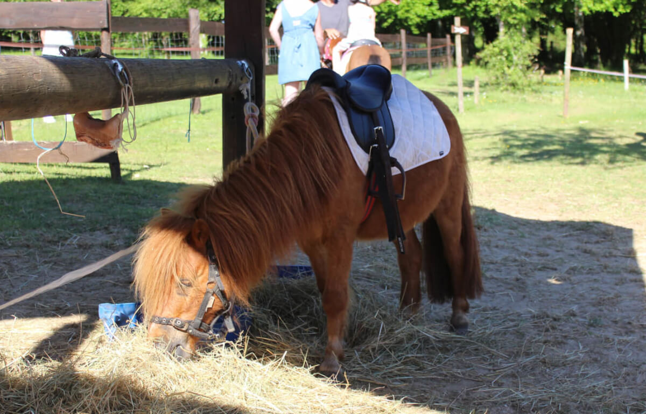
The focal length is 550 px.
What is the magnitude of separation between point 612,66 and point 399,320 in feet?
98.8

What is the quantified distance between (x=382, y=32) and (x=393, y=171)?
3498 centimetres

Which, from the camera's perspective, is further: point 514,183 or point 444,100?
point 444,100

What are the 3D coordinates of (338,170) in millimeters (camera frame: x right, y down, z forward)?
(78, -178, 2686)

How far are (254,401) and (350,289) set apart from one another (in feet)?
3.09

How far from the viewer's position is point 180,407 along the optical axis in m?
2.33

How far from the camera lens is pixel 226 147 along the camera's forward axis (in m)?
3.50

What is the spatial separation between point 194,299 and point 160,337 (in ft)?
0.70

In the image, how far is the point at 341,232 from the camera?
2.79m

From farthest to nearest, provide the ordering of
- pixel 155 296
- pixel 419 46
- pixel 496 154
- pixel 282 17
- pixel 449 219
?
pixel 419 46 > pixel 496 154 > pixel 282 17 > pixel 449 219 > pixel 155 296

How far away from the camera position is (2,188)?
5.97 m

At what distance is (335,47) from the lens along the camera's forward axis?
6855 millimetres

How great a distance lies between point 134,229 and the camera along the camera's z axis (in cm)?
494

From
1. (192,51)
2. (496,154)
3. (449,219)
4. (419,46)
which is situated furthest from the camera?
(419,46)

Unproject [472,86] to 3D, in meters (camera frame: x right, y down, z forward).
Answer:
(5.51, -4.42, 20.17)

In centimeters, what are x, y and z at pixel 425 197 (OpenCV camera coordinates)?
(60, -6, 323)

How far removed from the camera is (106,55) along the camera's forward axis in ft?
7.93

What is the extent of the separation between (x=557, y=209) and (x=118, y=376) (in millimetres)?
5157

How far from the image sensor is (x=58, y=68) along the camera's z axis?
1970mm

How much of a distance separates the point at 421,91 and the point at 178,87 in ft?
5.12

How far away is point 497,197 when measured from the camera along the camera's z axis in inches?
262

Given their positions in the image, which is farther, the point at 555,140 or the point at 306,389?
the point at 555,140
